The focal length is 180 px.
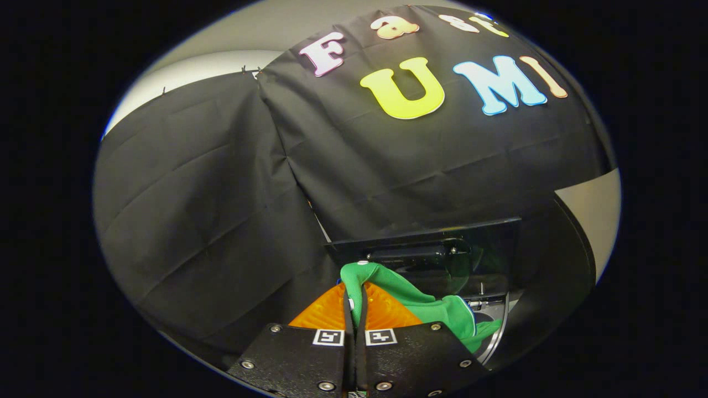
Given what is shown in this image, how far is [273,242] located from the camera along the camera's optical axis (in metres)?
0.676

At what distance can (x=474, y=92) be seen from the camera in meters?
0.465

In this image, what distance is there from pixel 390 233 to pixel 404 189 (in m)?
0.241

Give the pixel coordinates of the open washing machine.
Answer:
(498, 325)

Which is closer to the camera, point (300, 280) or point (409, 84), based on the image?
point (409, 84)

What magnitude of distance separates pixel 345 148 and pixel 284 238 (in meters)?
0.509

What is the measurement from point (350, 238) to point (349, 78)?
866mm

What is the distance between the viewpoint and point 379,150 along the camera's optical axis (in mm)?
710

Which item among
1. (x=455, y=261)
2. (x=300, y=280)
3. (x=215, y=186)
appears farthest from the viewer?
(x=300, y=280)

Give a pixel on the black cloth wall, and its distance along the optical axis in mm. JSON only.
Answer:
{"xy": [209, 210], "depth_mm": 504}

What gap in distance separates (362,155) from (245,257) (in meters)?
0.681

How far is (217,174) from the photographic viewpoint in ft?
1.775

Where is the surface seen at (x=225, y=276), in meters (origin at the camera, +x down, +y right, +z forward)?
(0.310, -0.512, 0.503)

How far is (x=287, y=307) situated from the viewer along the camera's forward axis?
25.58 inches

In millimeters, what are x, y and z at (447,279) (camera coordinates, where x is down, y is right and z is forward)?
(156, 164, 283)

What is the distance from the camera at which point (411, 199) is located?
744 mm

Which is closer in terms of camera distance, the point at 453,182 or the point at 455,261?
the point at 455,261

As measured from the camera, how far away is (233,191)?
1.940 feet

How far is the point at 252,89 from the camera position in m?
0.678
